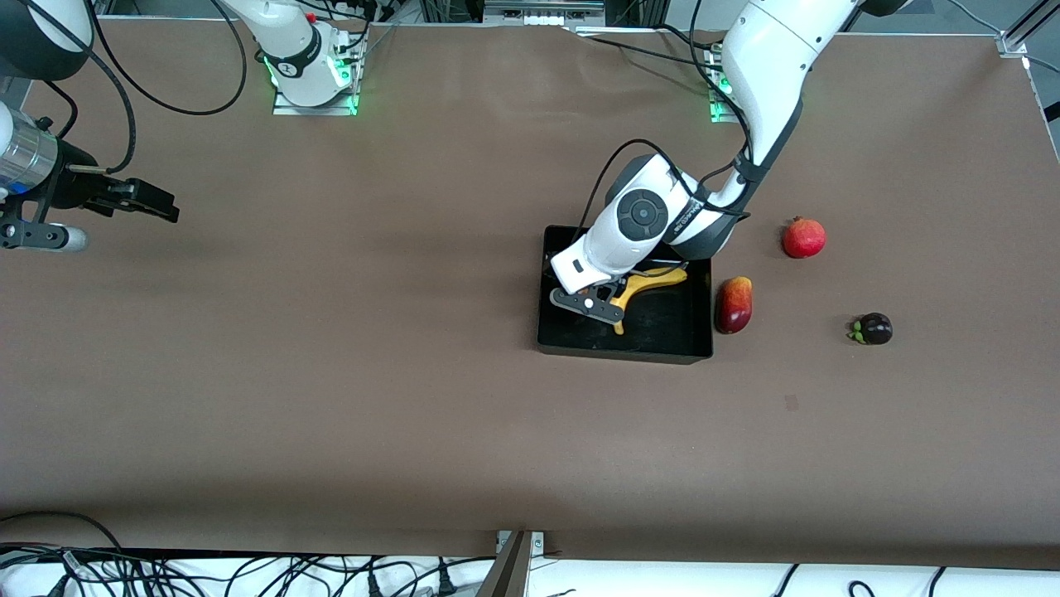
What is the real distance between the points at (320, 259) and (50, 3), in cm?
70.4
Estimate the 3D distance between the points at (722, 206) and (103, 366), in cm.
118.5
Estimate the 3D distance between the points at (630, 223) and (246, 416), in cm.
82.1
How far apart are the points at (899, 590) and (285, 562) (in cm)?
108.7
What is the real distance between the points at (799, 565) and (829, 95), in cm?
102.8
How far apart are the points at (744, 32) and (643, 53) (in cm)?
72.4
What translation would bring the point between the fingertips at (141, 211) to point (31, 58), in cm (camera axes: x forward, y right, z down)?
-27.8, 10.6, -8.7
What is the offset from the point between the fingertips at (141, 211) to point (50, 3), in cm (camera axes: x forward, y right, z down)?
-28.1, 12.4, -13.3
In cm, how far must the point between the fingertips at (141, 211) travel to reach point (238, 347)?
40.5
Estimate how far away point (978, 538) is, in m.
0.971
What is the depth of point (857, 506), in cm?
98.9
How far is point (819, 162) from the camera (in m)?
1.219
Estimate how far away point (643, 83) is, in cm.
127.7
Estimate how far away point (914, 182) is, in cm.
120.0
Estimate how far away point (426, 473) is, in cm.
100.7
